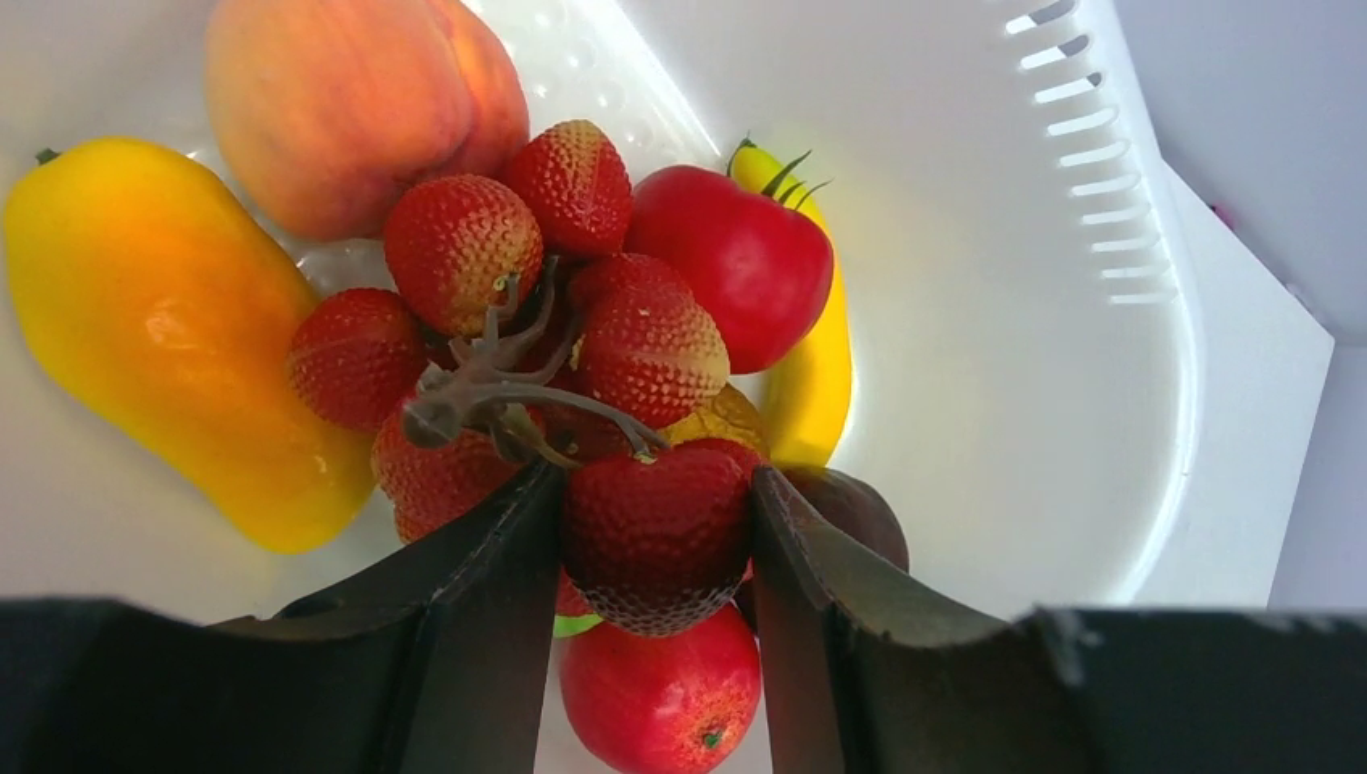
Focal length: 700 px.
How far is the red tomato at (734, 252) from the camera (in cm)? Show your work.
Real span ≈ 7.6 cm
Endpoints: (664, 170), (805, 334)
Span in the image = √((805 - 664)² + (334 - 170)²) = 216 px
Distance = focal length · real span / span in the image = 700 · 7.6 / 216 = 24.6 cm
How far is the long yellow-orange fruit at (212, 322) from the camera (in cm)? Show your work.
Real span ≈ 6.0 cm
Endpoints: (113, 422), (284, 251)
Span in the image = √((284 - 113)² + (422 - 251)²) = 242 px
Distance = focal length · real span / span in the image = 700 · 6.0 / 242 = 17.4 cm
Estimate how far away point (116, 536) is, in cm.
21.3
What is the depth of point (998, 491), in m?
0.293
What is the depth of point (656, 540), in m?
0.123
